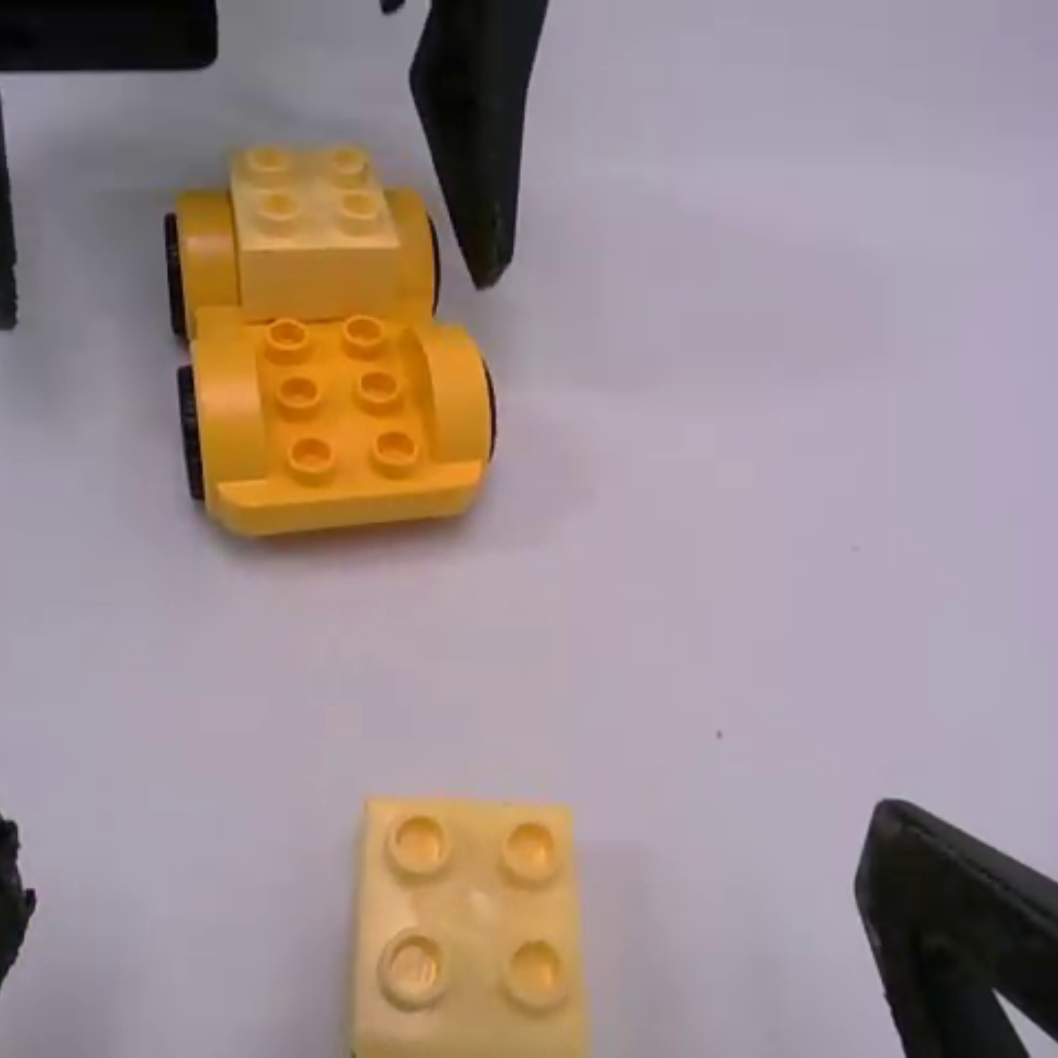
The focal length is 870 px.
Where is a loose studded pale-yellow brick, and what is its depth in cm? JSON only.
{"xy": [474, 937], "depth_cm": 12.2}
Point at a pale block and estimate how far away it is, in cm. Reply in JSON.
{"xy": [318, 263], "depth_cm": 17.4}
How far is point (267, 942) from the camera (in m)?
0.136
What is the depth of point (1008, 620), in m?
0.196
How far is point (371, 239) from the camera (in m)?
0.176
